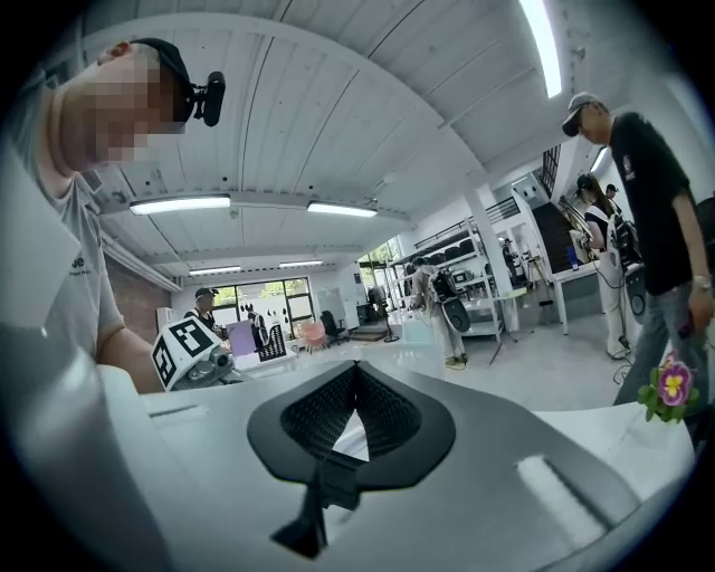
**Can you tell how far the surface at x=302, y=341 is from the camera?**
5189mm.

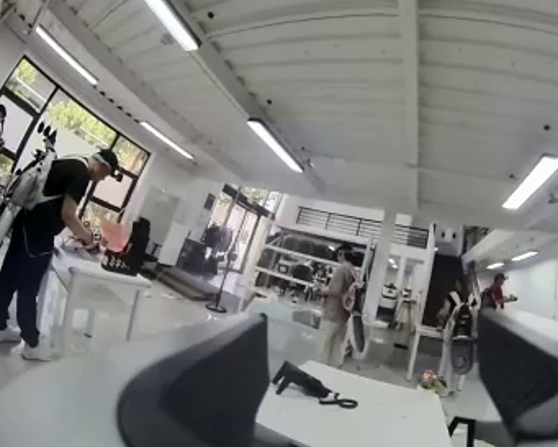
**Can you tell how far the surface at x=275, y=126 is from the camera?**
3398mm.

